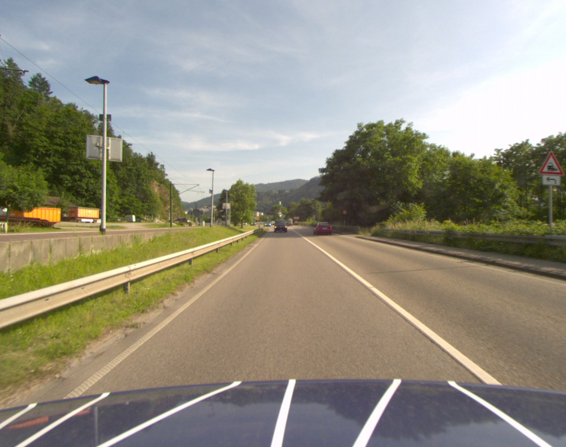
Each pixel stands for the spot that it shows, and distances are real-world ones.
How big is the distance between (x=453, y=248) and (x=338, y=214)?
1464 inches

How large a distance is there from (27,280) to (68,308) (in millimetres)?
2341

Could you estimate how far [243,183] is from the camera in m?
76.6

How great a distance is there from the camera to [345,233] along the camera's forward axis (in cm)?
3407

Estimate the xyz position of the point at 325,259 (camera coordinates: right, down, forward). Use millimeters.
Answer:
(1876, 1558, 13487)

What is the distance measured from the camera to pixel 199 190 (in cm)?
4931

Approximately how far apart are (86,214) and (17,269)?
264ft

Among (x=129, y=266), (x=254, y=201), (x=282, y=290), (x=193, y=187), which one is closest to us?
(x=282, y=290)

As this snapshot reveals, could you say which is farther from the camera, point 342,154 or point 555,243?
point 342,154

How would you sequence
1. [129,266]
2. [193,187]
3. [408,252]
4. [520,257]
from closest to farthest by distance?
[129,266] < [520,257] < [408,252] < [193,187]

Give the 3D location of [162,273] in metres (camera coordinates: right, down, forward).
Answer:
(-2.81, 1.17, 7.39)

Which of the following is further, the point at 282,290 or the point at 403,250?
the point at 403,250

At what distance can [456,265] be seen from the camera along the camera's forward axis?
1038 cm

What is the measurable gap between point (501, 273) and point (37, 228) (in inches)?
1494

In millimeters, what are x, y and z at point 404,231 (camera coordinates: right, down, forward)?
(8311, 552, 20886)

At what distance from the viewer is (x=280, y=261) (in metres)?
13.1

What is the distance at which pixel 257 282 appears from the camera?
8.80 metres

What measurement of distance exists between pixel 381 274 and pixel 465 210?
32871mm

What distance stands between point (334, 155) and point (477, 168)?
54.6 ft

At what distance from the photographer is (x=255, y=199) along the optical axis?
255 ft

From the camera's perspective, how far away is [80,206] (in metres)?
73.1

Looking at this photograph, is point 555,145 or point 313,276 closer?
point 313,276

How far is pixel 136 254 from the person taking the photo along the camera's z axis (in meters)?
9.32
